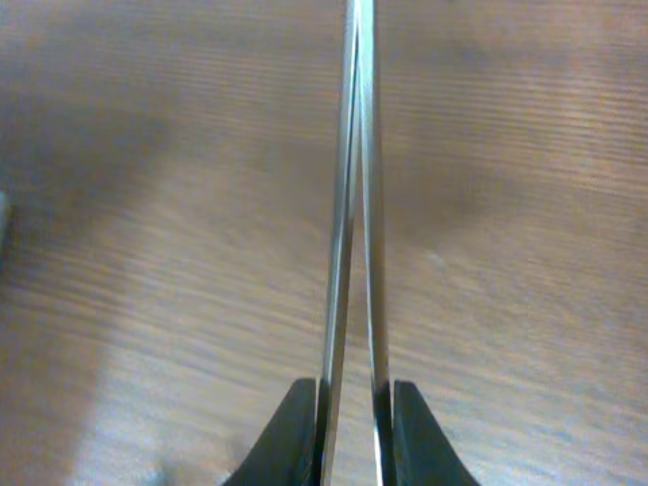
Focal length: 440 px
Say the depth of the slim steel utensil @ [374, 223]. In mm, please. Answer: 177 mm
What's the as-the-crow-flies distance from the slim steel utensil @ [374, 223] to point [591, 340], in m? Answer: 0.09 m
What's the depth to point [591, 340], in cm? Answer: 15 cm
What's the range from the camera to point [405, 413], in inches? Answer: 3 in
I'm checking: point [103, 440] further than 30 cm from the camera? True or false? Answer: False
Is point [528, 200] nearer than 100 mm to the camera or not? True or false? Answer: False
